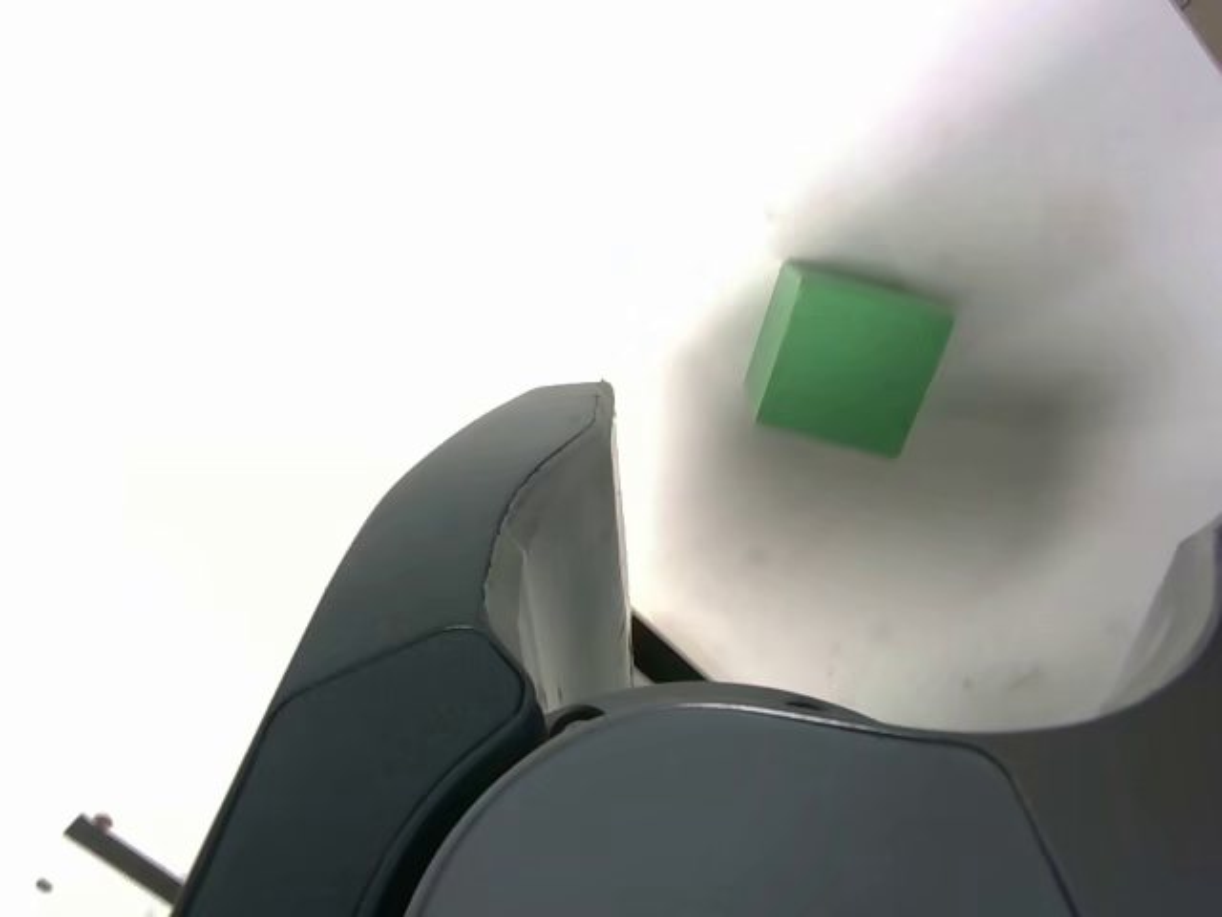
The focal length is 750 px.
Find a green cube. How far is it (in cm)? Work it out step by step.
Location: (850, 360)
Endpoints: (823, 439), (870, 280)
Size in the image = √((870 - 823)² + (439 - 280)²) = 166 px
Actual size ≈ 4.3 cm
Depth = focal length × actual size / size in the image = 750 × 4.3 / 166 = 19.4 cm
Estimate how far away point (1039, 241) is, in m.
0.212
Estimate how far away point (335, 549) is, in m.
0.275
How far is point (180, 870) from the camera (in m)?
0.349
